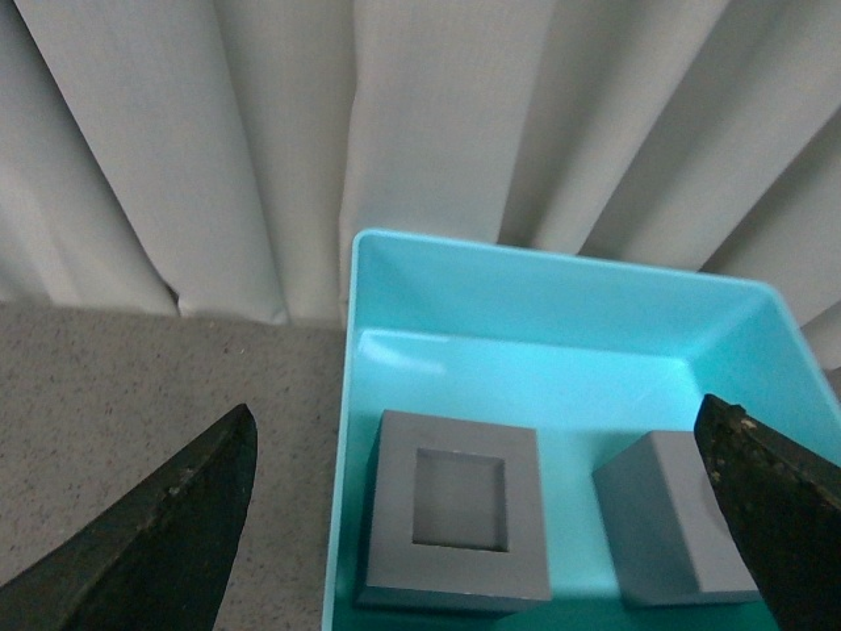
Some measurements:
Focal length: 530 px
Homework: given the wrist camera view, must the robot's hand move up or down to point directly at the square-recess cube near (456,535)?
Down
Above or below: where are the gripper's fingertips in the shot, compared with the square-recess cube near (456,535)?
Above
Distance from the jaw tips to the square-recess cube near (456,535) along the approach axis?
9.9 centimetres
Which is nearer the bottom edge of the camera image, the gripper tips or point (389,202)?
The gripper tips
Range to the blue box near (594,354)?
45.8 centimetres
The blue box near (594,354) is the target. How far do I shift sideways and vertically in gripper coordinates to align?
Right by 14.3 centimetres; down by 18.6 centimetres
